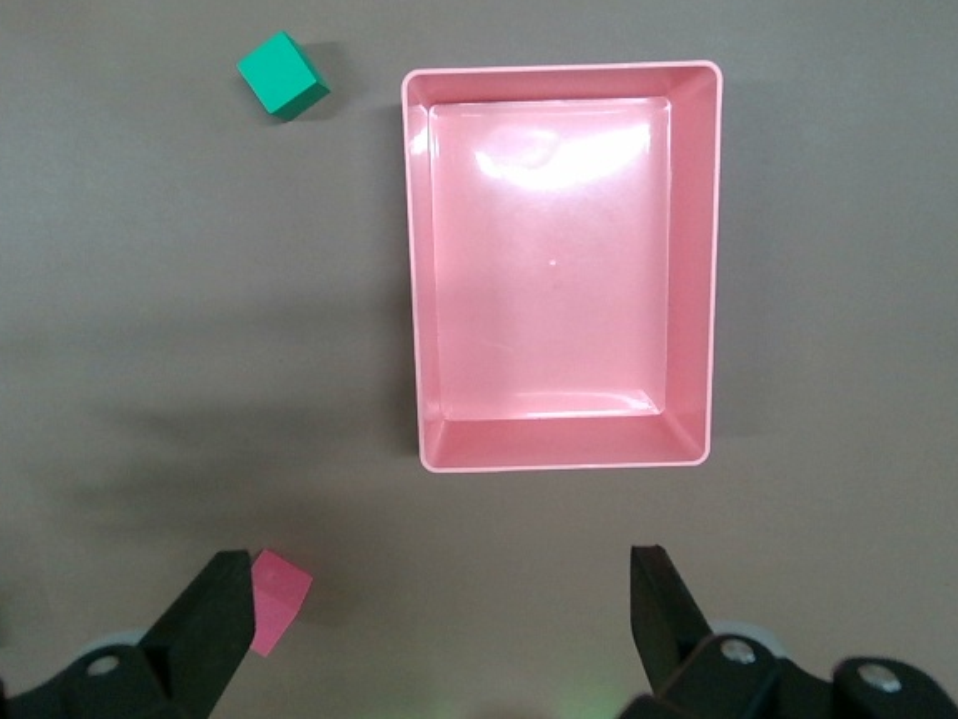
### How far into the scene is the pink bin, counting from the camera? Use a full sentence.
From the look of it, the pink bin is 49.2 cm from the camera.

### What's the minimum gripper opening that fits around the green cube? Use a full sentence.
From the image, the width of the green cube is estimated at 5.3 cm.

### Could you estimate how far the green cube is from the camera? Use a full sentence.
The camera is separated from the green cube by 52.9 cm.

### How far does the pink bin at (564, 70) sit from the green cube at (281, 75)? Use a full sentence.
Measured point to point, the green cube and the pink bin are 23.2 cm apart.

